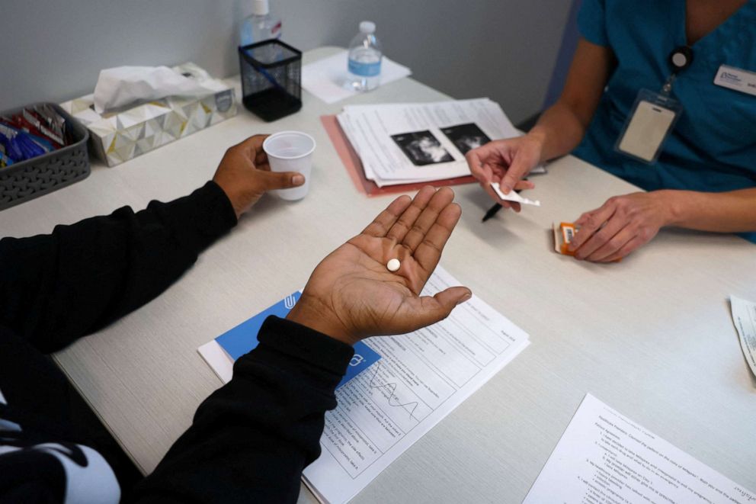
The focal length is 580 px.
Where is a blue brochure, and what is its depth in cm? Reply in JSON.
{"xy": [280, 309], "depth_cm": 60.2}
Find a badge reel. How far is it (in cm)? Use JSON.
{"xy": [654, 115], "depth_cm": 80.6}
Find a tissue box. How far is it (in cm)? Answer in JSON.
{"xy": [152, 119], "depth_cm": 75.5}
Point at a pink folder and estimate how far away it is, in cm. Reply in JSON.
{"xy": [360, 173], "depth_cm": 78.7}
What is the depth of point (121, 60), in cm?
80.1
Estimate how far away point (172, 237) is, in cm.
62.6
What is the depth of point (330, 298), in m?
0.55
